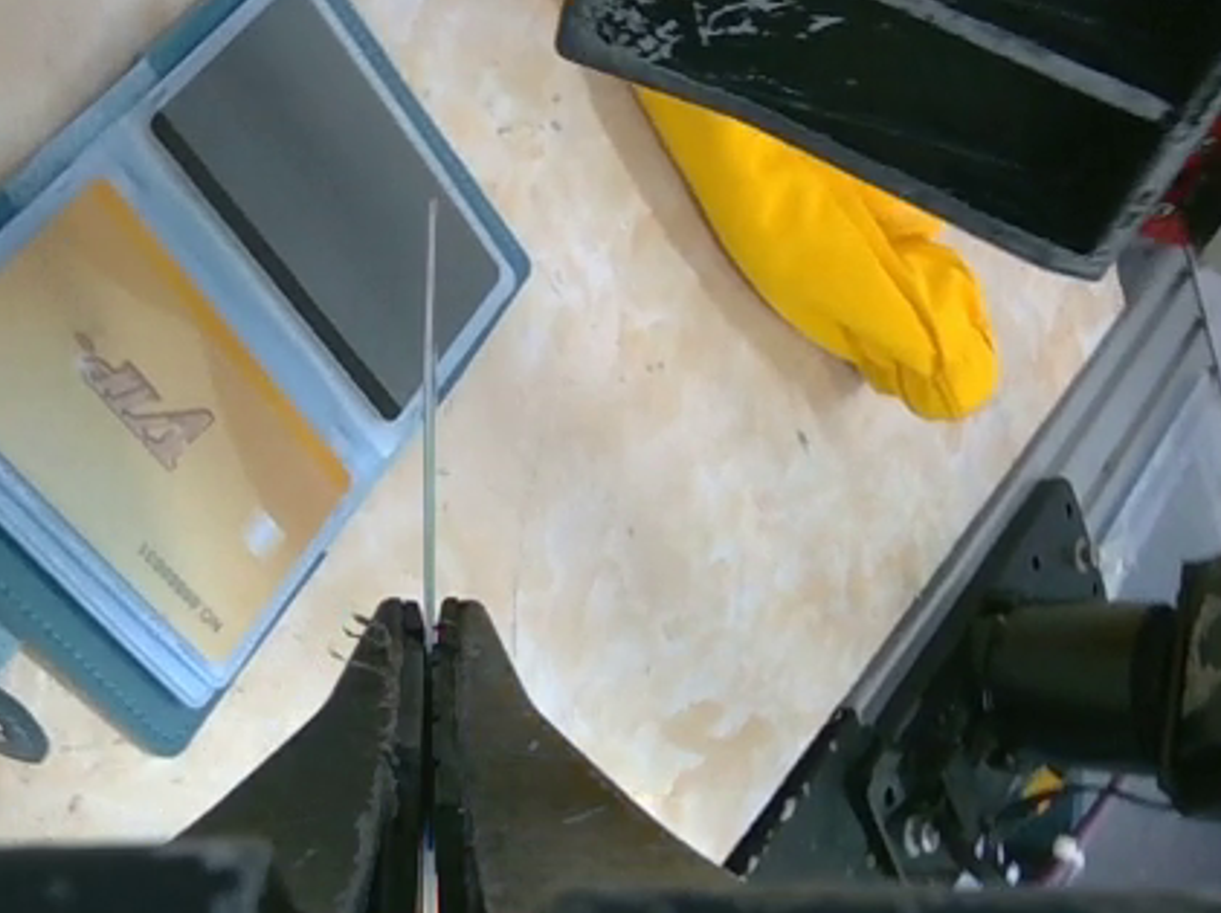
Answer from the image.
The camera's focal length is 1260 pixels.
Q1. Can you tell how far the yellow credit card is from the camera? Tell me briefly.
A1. I'd estimate 238 millimeters.

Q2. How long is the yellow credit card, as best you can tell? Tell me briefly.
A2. close to 84 millimeters

